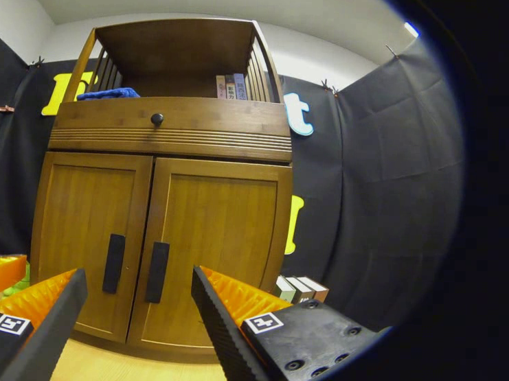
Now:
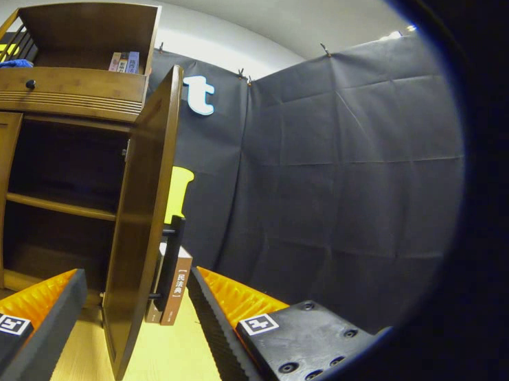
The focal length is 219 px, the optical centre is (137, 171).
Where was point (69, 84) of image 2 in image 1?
[204, 117]
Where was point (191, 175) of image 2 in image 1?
[301, 201]
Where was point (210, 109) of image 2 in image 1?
[310, 128]
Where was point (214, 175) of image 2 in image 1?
[320, 198]
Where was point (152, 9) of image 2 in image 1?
[248, 24]
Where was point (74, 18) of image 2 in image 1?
[162, 39]
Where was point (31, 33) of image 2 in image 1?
[113, 59]
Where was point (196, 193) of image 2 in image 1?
[306, 220]
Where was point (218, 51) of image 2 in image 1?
[293, 61]
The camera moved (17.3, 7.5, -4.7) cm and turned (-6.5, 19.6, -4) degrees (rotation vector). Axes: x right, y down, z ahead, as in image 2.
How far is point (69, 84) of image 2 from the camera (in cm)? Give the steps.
Same point in image 1: (204, 117)
Lens distortion: too large to triangulate
Depth by eye ≈ 50.0 cm
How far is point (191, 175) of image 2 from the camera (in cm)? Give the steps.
Same point in image 1: (301, 201)
Lens distortion: too large to triangulate
Depth by eye ≈ 110.5 cm
